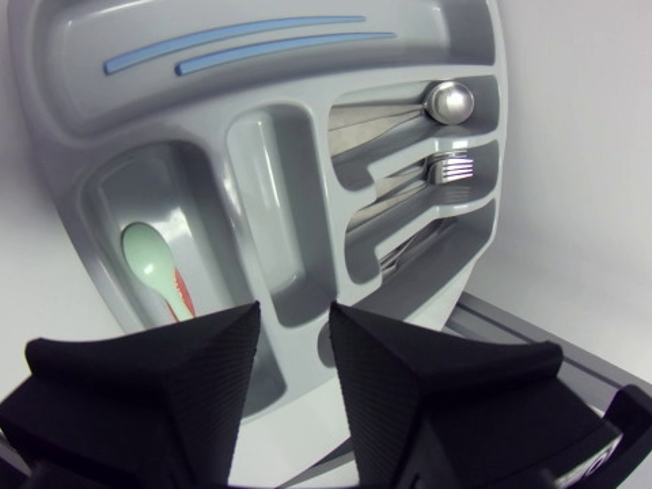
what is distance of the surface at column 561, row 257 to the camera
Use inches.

Close to 20.3 inches.

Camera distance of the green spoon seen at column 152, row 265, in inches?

It's 5.5 inches away.

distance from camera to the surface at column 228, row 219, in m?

0.130 metres or so.

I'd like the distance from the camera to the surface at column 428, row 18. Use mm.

Somewhere near 228 millimetres.

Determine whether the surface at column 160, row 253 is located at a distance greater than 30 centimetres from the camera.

No

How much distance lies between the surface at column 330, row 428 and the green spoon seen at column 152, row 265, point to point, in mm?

Somewhere around 332 millimetres.

